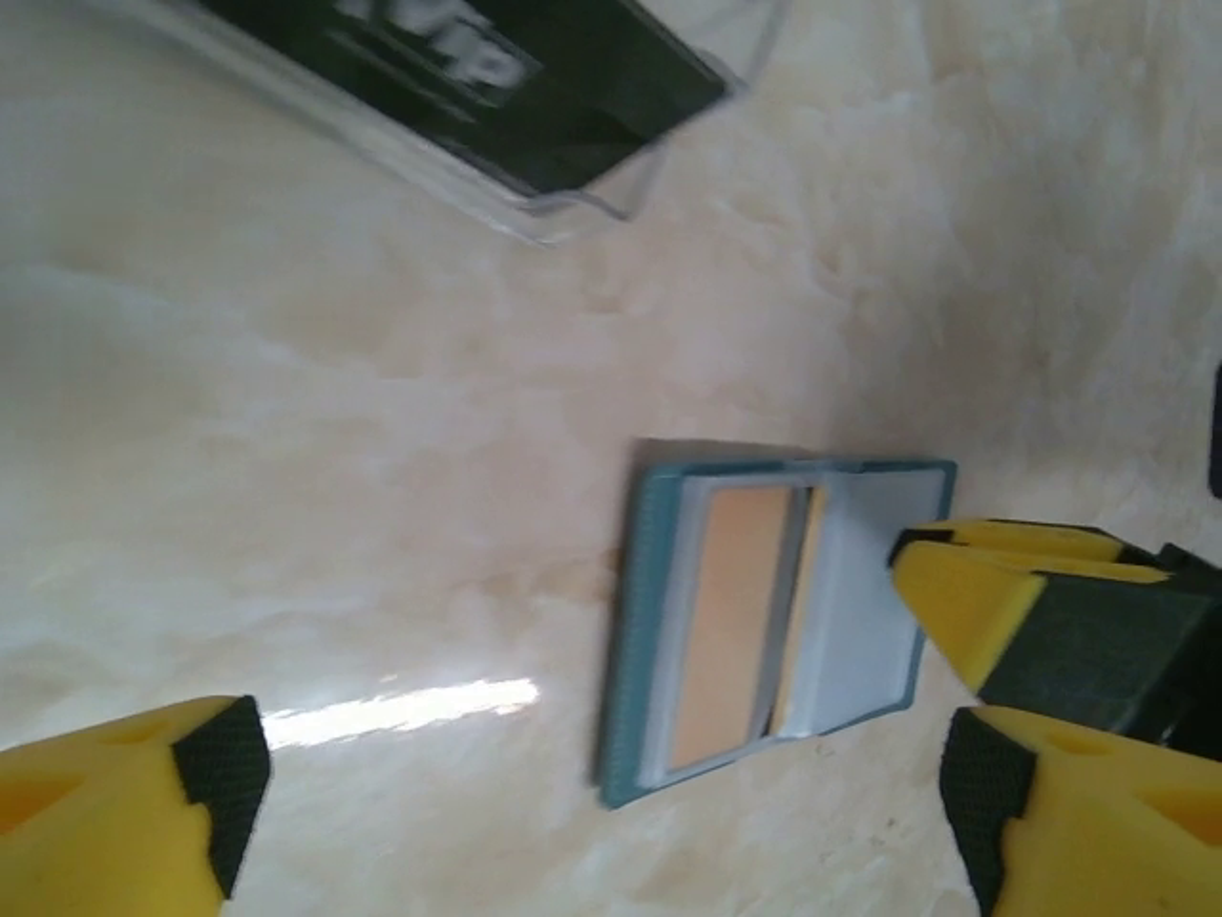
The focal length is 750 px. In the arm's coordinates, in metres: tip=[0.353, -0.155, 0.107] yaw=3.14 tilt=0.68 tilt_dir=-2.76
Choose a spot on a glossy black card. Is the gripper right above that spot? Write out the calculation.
Glossy black card: pixel (516, 67)
Going straight down, the gripper lands at: (353, 546)
Offset right in the picture ~ 0.026 m
Offset up in the picture ~ 0.094 m
Picture right, in the arm's axes = (cos(yaw), sin(yaw)) = (cos(3.14), sin(3.14)) = (-1.000, 0.002)
Picture up, in the arm's axes = (-sin(yaw), cos(yaw)) = (-0.002, -1.000)
Move = offset right * picture right + offset up * picture up = 0.026 * (-1.000, 0.002) + 0.094 * (-0.002, -1.000) = (-0.026, -0.094) m
Target = tip + move = (0.353, -0.155) + (-0.026, -0.094) = (0.327, -0.249) m
Length of the move = sqrt((-0.026)**2 + (-0.094)**2) = 0.098 m
Lined up (within 0.02 m)? 0.098 >= 0.02, so no
